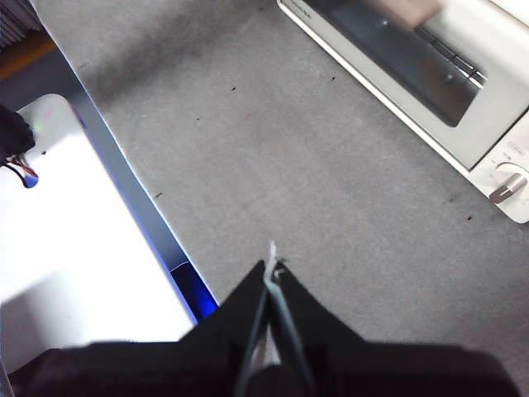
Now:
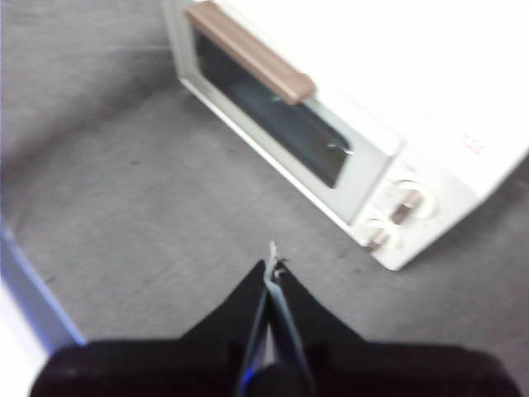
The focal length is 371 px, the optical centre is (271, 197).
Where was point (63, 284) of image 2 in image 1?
[168, 201]
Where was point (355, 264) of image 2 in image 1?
[469, 210]
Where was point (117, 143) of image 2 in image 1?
[218, 67]
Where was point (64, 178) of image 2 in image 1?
[168, 100]
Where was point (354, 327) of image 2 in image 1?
[458, 274]
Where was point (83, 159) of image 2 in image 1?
[186, 82]
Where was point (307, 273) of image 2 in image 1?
[409, 213]
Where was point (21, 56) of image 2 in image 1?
out of view
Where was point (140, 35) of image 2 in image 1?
out of view
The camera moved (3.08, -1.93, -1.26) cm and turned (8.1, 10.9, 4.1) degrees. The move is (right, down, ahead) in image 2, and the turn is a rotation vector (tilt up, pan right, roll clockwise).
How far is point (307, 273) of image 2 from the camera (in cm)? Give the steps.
Match in image 1: (409, 213)
Lens distortion: small
Without the rotation = (409, 213) rotated by (-8.1, -10.9, -4.1) degrees = (337, 257)
Disparity in x = 337 - 307 = 30 px
Pixels from centre = 337 - 271 = 66 px
Depth = (focal length * move right - pixels from centre * move ahead) / disparity = (371 * 3.08 - 66 * (-1.26)) / 30 = (1142.68 - (-83.16)) / 30 = 1225.84 / 30 = 40.9 cm
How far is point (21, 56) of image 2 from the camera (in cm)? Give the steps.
Match in image 1: out of view, so can't triangulate
Estimated depth: about 53.1 cm
